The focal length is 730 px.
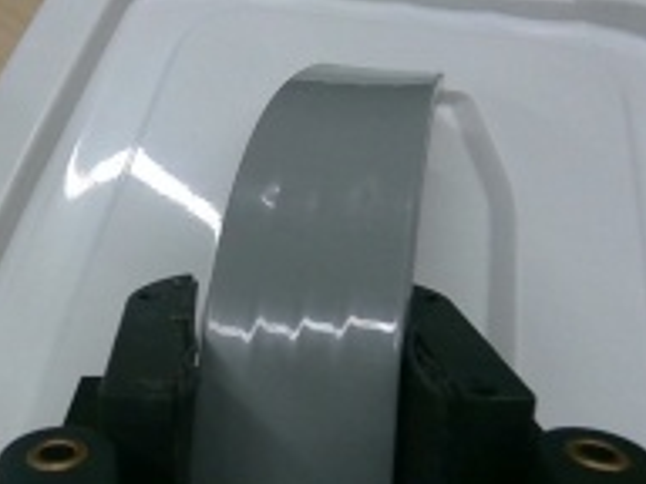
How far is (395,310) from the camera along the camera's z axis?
0.288 ft

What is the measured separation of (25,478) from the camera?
5.9cm

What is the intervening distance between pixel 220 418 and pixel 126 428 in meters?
0.015

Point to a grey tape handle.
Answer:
[314,324]

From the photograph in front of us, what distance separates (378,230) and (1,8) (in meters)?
0.344

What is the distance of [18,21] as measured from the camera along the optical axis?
362mm

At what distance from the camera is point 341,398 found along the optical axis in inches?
3.26

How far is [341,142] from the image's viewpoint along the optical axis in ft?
0.347

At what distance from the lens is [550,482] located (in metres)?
0.070

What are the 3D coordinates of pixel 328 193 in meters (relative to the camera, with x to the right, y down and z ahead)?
(0.000, -0.006, 0.098)

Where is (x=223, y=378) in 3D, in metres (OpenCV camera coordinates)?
(-0.011, 0.016, 0.082)

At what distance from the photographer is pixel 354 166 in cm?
10.1

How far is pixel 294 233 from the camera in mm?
93
